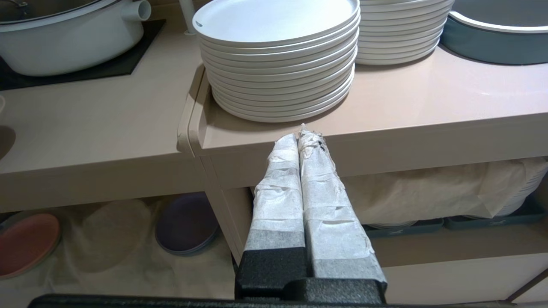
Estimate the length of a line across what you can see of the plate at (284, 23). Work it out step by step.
Physical size ≈ 20.3 cm
Endpoints: (193, 23), (346, 23)
Size in pixels = 346 - 193 = 153 px
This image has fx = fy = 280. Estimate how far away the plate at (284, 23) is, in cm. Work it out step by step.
Distance from the camera = focal length × physical size / size in pixels = 280 × 20.3 / 153 = 37.2 cm
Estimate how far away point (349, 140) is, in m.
0.379
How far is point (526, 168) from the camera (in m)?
0.614
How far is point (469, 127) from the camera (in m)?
0.376
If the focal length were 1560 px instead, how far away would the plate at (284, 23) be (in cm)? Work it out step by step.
Distance from the camera = focal length × physical size / size in pixels = 1560 × 20.3 / 153 = 207.0 cm
